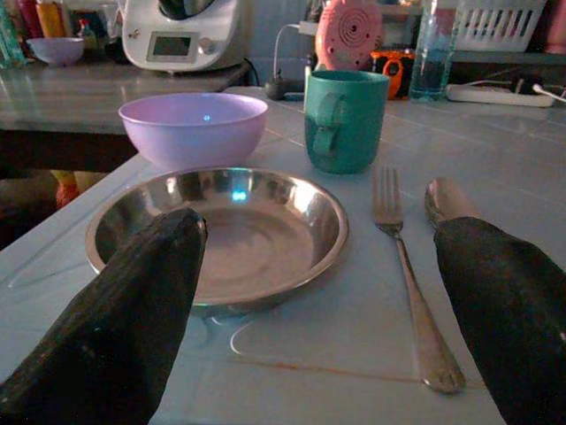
Prompt: Where along the depth axis is the fork at (406, 266), counting from the camera?
Response: 23.4 centimetres from the camera.

Prompt: How far is the teal mug at (345, 119) from me, looking through this camera?
Response: Depth: 32.2 centimetres.

Prompt: What's farther from the viewpoint: the spoon at (447, 199) or the spot at (82, 49)?
Response: I think the spot at (82, 49).

